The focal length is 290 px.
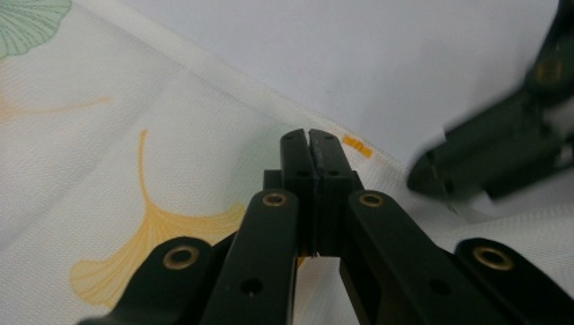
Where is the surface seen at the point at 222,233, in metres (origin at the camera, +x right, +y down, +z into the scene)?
(-0.023, 0.025, 0.104)

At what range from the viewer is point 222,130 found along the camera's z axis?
11.9cm

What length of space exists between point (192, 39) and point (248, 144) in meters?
0.057

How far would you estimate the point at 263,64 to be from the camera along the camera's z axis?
134 mm

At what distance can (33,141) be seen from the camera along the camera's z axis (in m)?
0.105

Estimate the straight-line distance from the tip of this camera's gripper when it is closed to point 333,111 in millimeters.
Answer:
33

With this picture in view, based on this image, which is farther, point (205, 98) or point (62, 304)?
point (205, 98)

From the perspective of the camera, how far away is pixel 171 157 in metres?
0.111

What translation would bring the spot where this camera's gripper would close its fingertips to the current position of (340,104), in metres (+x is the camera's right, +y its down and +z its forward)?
(0.014, -0.028, 0.022)

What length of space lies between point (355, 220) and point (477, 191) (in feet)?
0.159

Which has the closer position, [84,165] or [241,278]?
[241,278]

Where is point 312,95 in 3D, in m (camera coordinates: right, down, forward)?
(0.011, -0.030, 0.133)

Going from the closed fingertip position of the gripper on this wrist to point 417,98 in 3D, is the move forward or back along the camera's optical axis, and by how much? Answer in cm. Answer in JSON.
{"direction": "forward", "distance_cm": 3.1}

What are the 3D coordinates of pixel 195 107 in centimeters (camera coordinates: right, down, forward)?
(-3.8, -2.3, 12.0)

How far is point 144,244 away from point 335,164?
0.069m

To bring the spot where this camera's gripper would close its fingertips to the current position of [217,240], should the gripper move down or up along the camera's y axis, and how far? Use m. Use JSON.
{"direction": "down", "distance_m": 0.025}

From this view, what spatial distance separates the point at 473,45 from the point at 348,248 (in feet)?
0.505

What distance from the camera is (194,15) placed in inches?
5.45

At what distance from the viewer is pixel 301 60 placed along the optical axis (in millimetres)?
139

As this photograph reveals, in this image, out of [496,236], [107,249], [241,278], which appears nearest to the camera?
[241,278]

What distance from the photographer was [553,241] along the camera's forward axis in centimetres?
12.2

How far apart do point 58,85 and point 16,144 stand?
0.027m

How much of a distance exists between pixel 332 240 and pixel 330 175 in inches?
0.75

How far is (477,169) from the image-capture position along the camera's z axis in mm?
84

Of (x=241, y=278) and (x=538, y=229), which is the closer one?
(x=241, y=278)

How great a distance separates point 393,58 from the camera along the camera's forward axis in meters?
0.150

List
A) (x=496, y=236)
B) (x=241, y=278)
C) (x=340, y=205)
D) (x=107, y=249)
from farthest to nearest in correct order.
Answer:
(x=496, y=236), (x=107, y=249), (x=340, y=205), (x=241, y=278)
